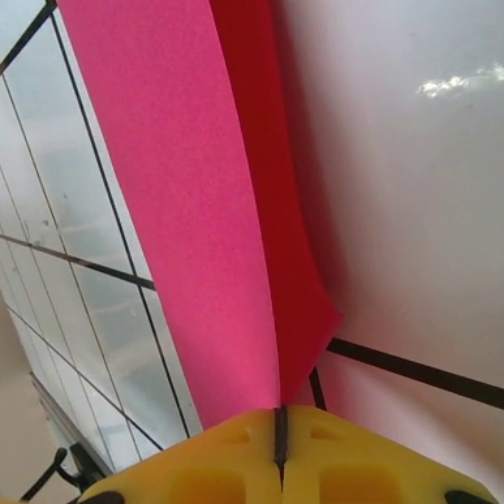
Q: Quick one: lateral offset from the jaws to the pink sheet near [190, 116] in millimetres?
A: left by 19
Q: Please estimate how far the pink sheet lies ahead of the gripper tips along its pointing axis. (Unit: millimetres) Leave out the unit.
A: 44
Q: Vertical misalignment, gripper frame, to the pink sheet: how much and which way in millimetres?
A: up by 48
